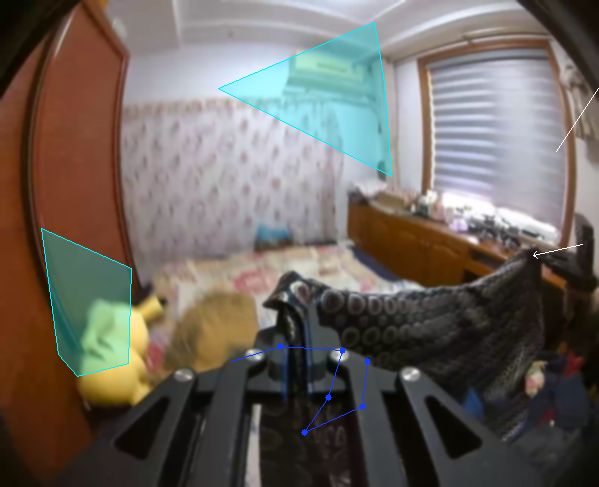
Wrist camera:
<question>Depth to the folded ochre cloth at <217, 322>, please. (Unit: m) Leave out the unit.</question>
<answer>0.45</answer>
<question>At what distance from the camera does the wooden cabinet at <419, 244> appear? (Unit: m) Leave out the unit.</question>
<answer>1.64</answer>
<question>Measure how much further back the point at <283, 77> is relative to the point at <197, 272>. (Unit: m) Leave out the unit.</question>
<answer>0.49</answer>
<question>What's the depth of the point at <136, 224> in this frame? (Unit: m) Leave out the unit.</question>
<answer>1.78</answer>
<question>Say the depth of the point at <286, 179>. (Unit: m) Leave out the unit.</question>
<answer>2.22</answer>
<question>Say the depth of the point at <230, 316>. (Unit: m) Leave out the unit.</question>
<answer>0.47</answer>
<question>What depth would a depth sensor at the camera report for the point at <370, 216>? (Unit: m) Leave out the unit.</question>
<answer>2.21</answer>
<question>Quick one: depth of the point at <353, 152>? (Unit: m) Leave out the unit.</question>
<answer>2.36</answer>
